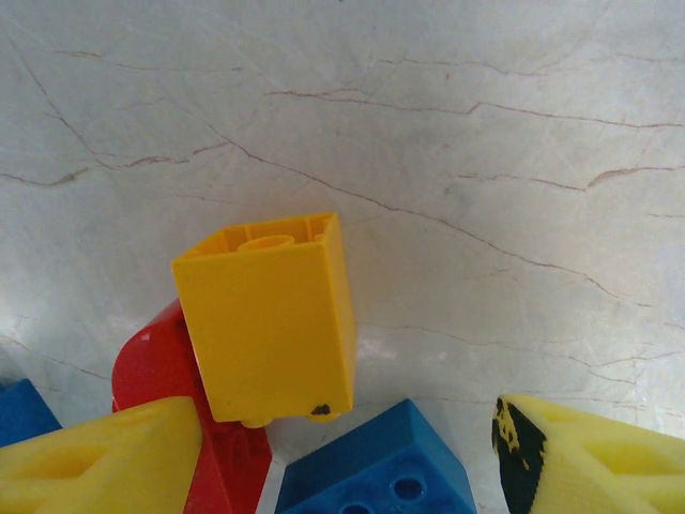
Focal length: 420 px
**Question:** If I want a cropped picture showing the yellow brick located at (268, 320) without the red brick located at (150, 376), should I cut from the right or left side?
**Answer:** Left.

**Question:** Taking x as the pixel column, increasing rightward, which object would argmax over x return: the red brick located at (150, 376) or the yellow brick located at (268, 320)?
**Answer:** The yellow brick.

